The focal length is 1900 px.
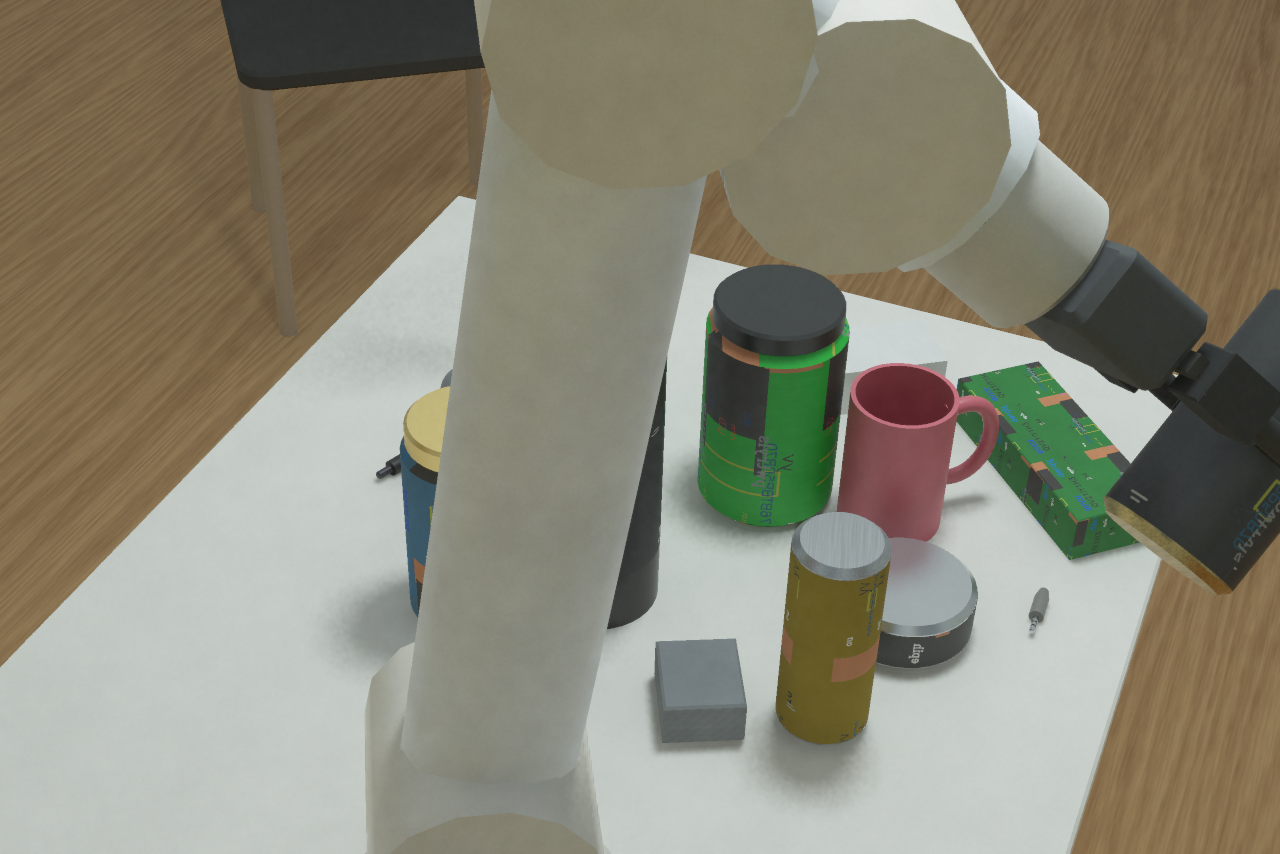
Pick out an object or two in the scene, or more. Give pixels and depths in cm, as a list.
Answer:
- can (925, 606): 110.8 cm
- box (1050, 456): 122.3 cm

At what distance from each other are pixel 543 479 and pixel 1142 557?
59.7cm

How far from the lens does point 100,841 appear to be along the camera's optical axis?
39.47 inches

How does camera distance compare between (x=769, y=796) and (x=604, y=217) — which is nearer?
(x=604, y=217)

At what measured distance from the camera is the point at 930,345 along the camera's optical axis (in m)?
1.313

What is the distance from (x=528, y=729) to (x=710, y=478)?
421mm

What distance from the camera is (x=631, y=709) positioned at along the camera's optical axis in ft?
3.563

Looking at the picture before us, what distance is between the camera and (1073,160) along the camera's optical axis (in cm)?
347.0

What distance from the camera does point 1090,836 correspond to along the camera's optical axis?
7.316ft

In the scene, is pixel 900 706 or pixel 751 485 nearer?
pixel 900 706

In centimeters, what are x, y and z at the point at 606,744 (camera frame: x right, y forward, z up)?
(-1.9, 106.5, -17.8)

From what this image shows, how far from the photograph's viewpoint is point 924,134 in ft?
2.241

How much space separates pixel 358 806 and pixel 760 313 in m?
0.371

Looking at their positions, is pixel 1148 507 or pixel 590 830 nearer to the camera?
pixel 1148 507

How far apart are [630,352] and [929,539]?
55.2 centimetres

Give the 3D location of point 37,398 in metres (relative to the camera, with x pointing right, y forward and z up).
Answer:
(-0.901, 2.841, 0.043)

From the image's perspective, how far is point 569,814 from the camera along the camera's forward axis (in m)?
0.832

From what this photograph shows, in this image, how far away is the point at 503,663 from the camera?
0.782 m
